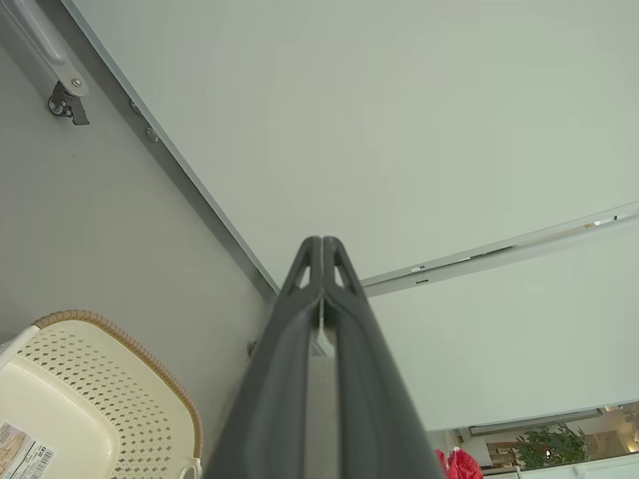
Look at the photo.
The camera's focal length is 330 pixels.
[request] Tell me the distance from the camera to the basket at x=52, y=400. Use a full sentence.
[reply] Looking through the camera, the basket at x=52, y=400 is about 420 mm away.
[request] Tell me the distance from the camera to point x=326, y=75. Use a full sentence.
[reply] Looking through the camera, point x=326, y=75 is about 607 mm away.
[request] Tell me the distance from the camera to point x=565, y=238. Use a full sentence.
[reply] Looking through the camera, point x=565, y=238 is about 812 mm away.
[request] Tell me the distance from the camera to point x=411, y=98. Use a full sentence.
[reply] Looking through the camera, point x=411, y=98 is about 626 mm away.
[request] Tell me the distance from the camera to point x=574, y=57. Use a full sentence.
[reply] Looking through the camera, point x=574, y=57 is about 554 mm away.
